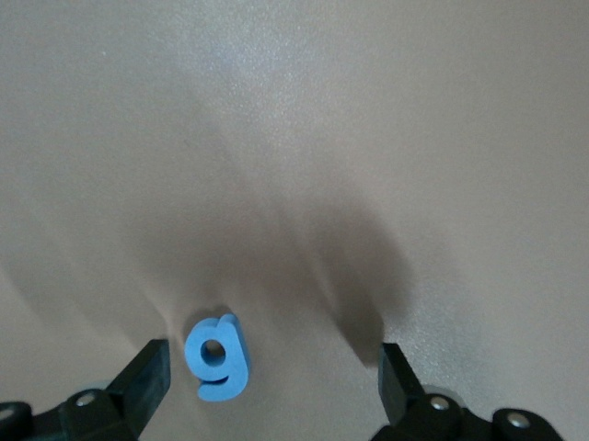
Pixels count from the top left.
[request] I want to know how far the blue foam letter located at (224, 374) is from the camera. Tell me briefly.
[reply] Looks like 146 millimetres.
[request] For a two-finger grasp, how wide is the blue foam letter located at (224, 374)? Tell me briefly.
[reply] Maybe 25 millimetres.
